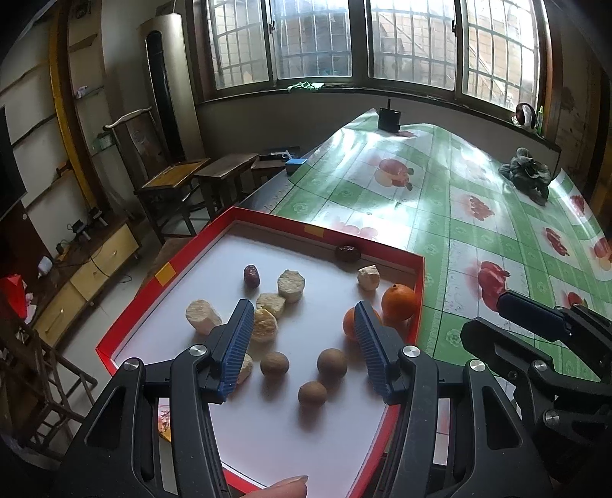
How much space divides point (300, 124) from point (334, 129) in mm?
242

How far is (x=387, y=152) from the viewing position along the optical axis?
1.460 ft

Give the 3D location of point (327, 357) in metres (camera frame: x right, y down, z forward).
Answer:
(0.019, 0.081, 0.166)

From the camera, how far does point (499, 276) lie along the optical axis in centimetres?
23.7

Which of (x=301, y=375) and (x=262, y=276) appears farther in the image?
(x=262, y=276)

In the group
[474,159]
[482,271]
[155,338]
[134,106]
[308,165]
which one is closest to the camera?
[155,338]

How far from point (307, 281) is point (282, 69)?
1786 mm

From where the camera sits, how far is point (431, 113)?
1.040 metres

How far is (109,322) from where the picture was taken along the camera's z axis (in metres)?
1.028

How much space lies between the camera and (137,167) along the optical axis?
1.236 metres

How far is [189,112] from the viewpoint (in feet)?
4.780

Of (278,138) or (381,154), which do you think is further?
(278,138)

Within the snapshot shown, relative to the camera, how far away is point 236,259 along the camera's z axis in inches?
10.96

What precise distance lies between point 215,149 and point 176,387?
207.9 cm

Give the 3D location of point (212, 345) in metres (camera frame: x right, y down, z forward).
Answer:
(-0.035, 0.036, 0.081)

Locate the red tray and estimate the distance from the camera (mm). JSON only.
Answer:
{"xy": [130, 307], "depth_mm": 197}

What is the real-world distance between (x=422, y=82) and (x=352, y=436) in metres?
1.713

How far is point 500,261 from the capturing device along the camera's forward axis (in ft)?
0.839
